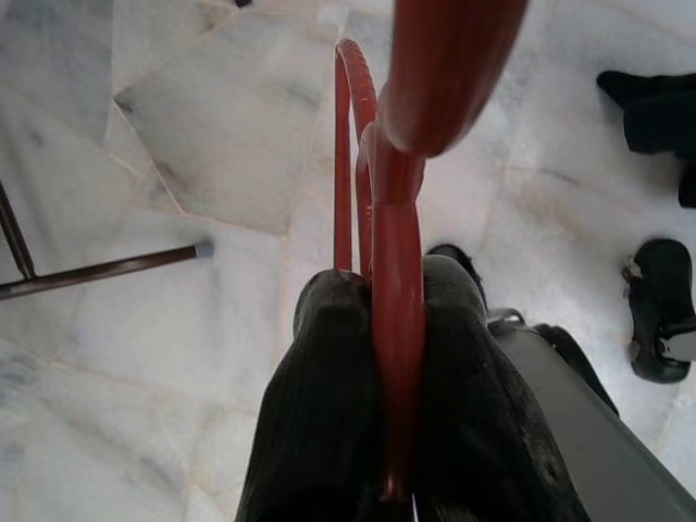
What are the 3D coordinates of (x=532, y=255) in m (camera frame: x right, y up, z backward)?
(0.249, 0.005, -0.605)

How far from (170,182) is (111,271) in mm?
159

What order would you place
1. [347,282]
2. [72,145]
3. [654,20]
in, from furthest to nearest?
[72,145] > [654,20] > [347,282]

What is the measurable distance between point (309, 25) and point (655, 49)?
17.88 inches

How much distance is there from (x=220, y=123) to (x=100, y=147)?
7.66 inches

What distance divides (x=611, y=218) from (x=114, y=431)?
0.82 metres

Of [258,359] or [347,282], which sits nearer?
[347,282]

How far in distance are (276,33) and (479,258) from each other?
1.392 feet

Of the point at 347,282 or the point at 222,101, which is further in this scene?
the point at 222,101

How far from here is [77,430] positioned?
0.72 meters

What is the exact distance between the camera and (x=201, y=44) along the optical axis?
624 mm

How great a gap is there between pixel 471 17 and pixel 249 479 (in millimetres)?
64

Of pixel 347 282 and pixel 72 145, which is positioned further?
pixel 72 145

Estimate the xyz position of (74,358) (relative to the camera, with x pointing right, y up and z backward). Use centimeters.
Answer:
(-45.0, -16.1, -70.1)

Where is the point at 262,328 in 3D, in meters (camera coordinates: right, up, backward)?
(-0.135, -0.105, -0.655)

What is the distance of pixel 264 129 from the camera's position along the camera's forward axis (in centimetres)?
62.3

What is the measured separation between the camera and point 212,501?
2.311 ft

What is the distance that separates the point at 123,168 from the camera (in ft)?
2.15

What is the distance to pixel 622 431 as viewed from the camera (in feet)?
0.68

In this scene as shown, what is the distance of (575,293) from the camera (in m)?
0.60

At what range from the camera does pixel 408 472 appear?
65 mm

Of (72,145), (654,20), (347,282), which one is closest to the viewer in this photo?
(347,282)

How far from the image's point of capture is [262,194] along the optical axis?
2.076 ft
